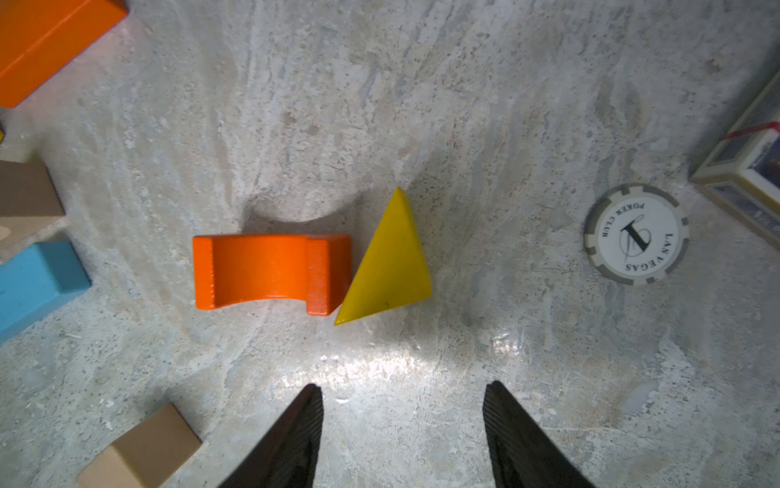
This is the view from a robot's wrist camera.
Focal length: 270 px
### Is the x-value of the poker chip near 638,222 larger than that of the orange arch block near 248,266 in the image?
yes

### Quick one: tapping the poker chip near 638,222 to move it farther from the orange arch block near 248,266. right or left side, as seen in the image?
left

